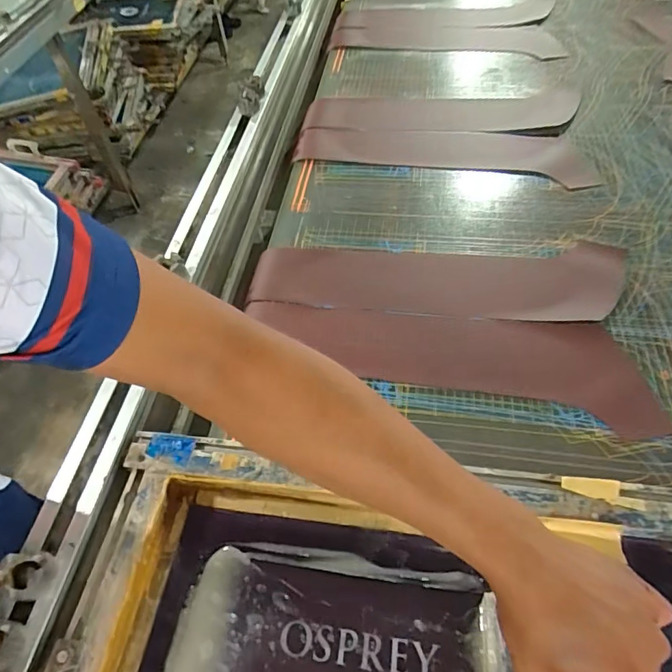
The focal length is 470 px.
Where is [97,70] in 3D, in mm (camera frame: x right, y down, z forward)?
(-854, -952, 1697)

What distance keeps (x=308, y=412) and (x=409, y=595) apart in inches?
9.05

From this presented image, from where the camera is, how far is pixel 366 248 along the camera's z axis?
0.650 metres

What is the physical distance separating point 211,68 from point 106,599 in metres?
2.655

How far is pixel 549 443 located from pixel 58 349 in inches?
17.36

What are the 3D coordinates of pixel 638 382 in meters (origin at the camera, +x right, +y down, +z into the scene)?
(0.321, 0.049, 0.503)

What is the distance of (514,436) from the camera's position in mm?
483

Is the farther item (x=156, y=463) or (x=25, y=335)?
(x=156, y=463)

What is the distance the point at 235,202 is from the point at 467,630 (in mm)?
606

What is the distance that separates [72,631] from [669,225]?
2.615 feet

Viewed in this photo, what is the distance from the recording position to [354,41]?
3.278 ft

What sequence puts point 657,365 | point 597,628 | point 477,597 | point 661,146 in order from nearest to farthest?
1. point 597,628
2. point 477,597
3. point 657,365
4. point 661,146

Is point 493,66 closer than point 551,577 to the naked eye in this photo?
No

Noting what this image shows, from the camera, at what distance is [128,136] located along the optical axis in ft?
5.763

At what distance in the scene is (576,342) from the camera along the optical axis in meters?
0.534

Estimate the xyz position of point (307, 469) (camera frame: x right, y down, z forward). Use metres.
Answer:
(-0.018, 0.082, 0.292)

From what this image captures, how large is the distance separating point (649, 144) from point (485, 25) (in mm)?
443

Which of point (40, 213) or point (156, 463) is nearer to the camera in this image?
point (40, 213)

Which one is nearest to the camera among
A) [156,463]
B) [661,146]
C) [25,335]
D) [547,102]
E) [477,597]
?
[25,335]

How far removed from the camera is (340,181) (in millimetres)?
733

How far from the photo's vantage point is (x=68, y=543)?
1.382ft

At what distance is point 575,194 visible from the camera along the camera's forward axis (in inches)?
26.47

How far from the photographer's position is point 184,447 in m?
0.469
